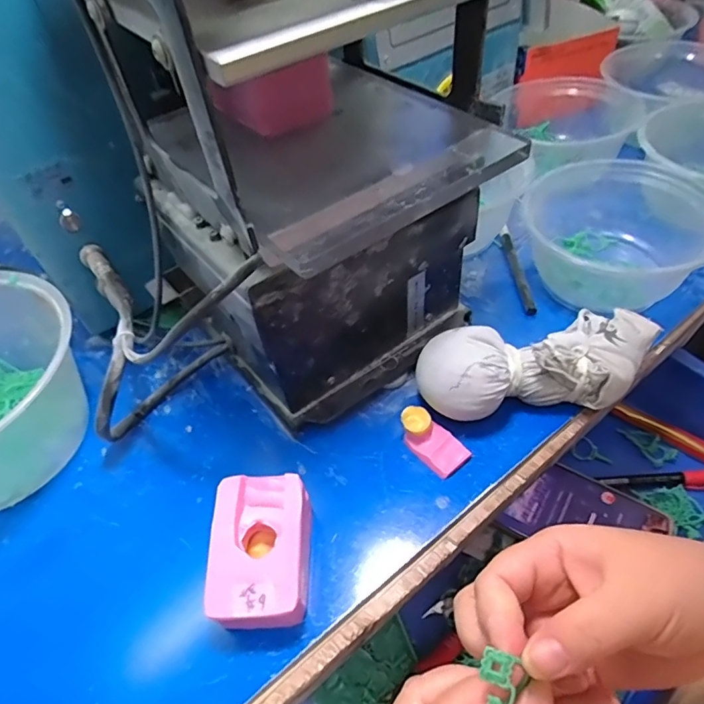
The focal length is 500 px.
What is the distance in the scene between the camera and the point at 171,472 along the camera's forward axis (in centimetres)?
31.8

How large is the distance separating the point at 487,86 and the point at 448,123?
0.28 m

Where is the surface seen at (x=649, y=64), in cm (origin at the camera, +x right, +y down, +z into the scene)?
(31.3, -30.0, 54.4)

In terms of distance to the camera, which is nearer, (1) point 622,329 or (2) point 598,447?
(1) point 622,329

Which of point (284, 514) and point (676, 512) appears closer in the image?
point (284, 514)

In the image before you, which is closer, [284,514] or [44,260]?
[284,514]

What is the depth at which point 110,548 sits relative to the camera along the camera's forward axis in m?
0.29

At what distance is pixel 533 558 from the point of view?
20.6cm

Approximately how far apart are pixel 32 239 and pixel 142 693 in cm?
27.1

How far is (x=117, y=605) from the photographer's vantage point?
26.4cm

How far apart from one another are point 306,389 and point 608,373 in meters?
0.18

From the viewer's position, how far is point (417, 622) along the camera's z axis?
35.8 centimetres

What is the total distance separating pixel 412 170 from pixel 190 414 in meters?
0.22

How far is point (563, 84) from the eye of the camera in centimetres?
50.0

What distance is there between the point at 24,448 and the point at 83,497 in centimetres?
4.7

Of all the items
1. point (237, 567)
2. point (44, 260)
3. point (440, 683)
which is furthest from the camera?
point (44, 260)

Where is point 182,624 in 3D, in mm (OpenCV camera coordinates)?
(-89, 143, 253)

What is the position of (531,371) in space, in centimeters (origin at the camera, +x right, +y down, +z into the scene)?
(11.0, 1.2, 30.2)

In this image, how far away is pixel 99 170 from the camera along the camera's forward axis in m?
0.33

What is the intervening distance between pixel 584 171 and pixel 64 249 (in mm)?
380

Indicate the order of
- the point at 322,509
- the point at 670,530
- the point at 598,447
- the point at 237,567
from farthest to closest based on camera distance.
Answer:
the point at 598,447 > the point at 670,530 > the point at 322,509 > the point at 237,567

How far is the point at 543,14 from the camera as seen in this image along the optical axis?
47.7 cm

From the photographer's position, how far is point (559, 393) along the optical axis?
0.30 m
